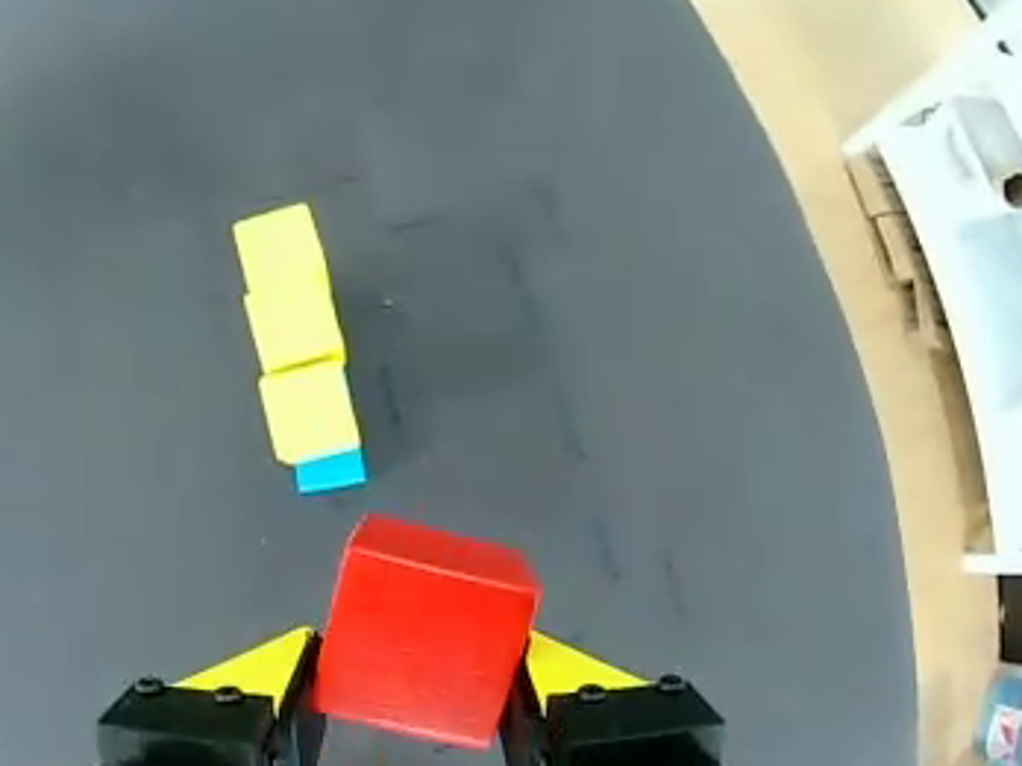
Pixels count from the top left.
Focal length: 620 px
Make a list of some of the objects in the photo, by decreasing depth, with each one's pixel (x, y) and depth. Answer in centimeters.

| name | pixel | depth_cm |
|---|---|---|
| blue cube | [348, 468] | 26.8 |
| yellow cube | [277, 247] | 22.3 |
| yellow cube | [292, 327] | 21.8 |
| yellow cube | [309, 412] | 21.3 |

